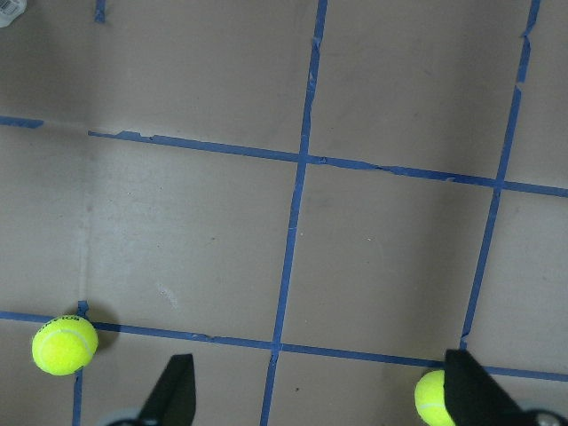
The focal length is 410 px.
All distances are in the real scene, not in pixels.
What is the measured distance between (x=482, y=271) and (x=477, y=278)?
0.41 inches

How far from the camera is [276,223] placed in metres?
0.494

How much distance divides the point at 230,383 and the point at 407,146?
370mm

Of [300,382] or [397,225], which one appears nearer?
[397,225]

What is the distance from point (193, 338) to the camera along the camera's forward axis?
517mm

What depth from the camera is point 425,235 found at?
0.500m

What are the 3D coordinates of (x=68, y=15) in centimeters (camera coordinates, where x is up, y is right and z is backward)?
(21.5, -24.4, -45.1)

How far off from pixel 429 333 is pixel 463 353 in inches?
16.30

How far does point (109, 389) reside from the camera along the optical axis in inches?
20.71

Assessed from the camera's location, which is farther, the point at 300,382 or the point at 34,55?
the point at 300,382

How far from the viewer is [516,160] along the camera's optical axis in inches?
19.16

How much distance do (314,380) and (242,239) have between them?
0.207 m

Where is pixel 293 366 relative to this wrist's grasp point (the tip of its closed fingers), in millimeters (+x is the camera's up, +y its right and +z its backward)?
(-141, -6, -366)

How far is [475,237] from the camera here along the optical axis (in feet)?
1.646

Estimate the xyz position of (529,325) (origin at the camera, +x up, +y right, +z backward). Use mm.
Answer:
(-147, 307, -522)

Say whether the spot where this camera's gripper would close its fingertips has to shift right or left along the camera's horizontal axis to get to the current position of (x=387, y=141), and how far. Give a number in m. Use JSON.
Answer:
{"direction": "right", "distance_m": 0.104}

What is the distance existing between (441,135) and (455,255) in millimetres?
148

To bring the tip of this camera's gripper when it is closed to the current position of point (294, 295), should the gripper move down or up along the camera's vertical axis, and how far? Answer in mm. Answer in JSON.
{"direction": "down", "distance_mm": 46}

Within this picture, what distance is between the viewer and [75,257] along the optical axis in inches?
19.55

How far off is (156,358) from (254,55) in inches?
15.34

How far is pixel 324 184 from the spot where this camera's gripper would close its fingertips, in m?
0.341

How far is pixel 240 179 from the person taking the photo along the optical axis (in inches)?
19.08

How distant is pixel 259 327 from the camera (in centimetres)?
51.6

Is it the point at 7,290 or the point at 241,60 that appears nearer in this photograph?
the point at 241,60

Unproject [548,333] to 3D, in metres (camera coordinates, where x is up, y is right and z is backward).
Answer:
(-0.158, 0.333, -0.525)
